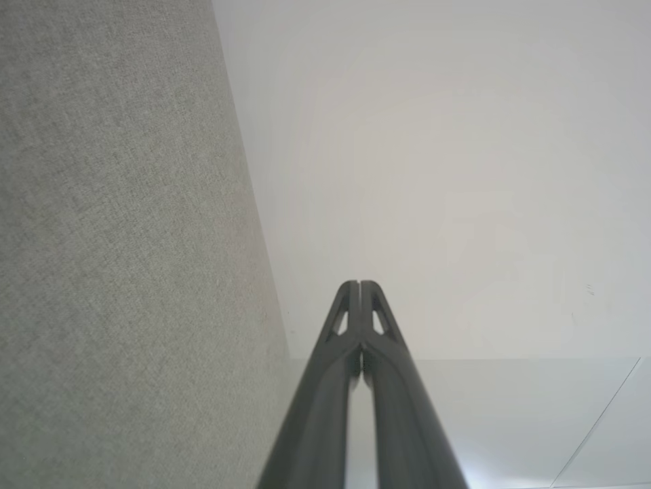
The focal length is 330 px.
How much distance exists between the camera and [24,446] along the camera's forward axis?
138 millimetres

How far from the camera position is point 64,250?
16.0cm

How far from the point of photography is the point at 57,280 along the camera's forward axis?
0.156m

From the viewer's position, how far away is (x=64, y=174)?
0.162 metres

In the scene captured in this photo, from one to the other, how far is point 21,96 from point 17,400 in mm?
122

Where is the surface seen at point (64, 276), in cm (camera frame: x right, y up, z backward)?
(-11.8, -1.5, -16.0)

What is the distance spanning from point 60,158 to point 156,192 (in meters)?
0.065

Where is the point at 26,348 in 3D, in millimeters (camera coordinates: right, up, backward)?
(-122, -43, -142)

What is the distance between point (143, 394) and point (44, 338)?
0.073 metres

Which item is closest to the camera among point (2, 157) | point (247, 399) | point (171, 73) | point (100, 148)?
point (2, 157)

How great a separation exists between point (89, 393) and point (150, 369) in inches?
1.66

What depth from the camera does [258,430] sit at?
1.236 feet

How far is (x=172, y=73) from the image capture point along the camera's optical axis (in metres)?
0.252

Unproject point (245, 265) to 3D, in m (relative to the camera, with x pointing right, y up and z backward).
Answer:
(-0.086, -0.024, -0.372)

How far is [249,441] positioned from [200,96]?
1.109ft

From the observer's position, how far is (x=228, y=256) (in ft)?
1.067

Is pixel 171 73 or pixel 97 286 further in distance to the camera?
pixel 171 73

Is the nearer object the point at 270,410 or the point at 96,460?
the point at 96,460

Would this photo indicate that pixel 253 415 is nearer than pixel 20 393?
No

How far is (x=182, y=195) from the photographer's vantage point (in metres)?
0.254

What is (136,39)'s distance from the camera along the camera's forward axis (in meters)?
0.214

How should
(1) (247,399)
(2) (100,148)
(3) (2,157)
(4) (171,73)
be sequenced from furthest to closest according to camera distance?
(1) (247,399) > (4) (171,73) > (2) (100,148) > (3) (2,157)

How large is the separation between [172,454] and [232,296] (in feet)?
0.457
